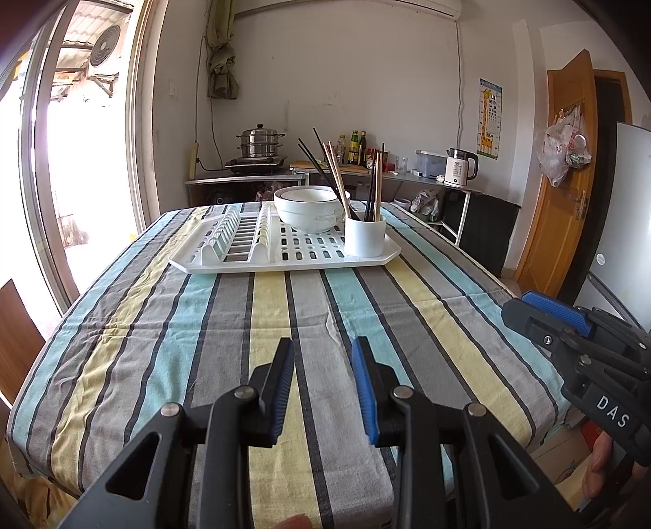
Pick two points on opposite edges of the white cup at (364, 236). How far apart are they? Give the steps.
True span: about 6.3 cm
Edges: (344, 235), (384, 237)
Apparent span = sqrt((384 - 344)^2 + (237 - 235)^2) = 40 px
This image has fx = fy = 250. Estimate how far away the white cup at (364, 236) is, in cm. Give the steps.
Depth = focal length * true span / apparent span = 250 * 6.3 / 40 = 39.4 cm
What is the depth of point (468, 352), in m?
0.24
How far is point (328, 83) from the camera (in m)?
1.35
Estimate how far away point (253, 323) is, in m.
0.27
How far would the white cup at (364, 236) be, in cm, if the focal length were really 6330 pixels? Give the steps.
Depth = focal length * true span / apparent span = 6330 * 6.3 / 40 = 997.0 cm
